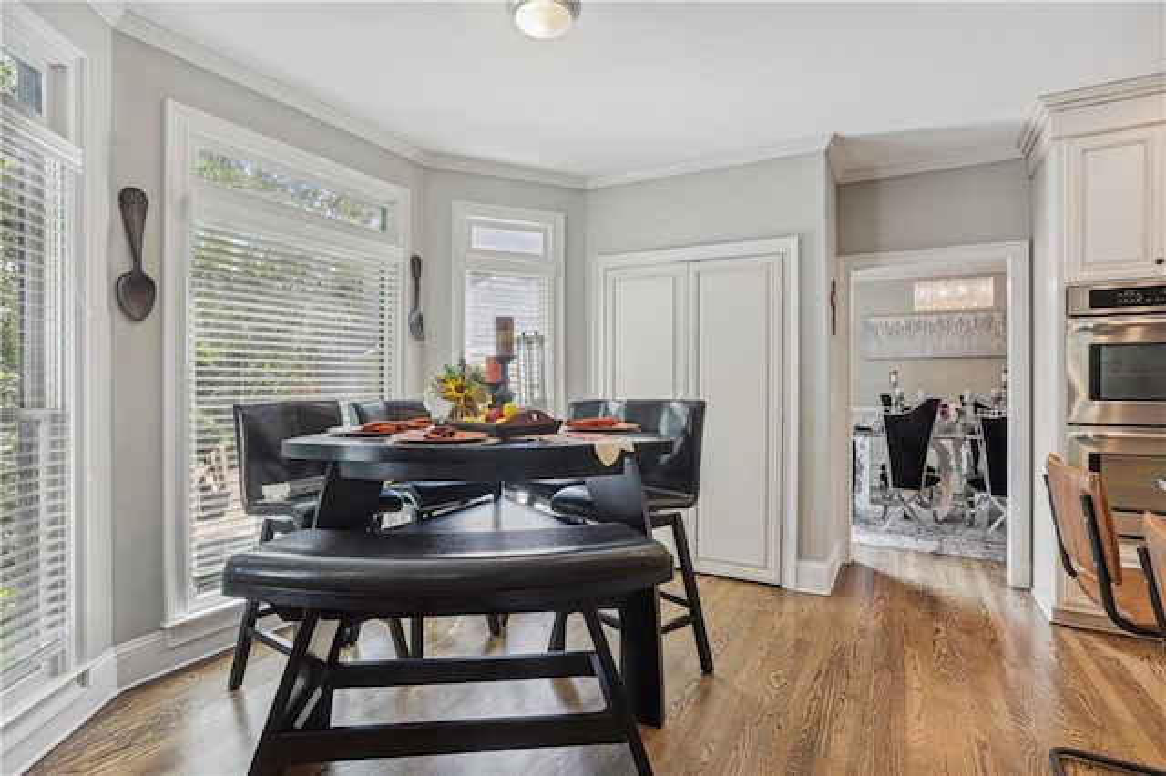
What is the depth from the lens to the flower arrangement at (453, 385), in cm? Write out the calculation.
Edge pixels: (423, 398), (492, 398)
True span across the line of sight ≈ 23.4 cm
Span in pixels = 492 - 423 = 69 px
Focal length ≈ 620 px
Depth = focal length * true span / span in pixels = 620 * 23.4 / 69 = 210.3 cm
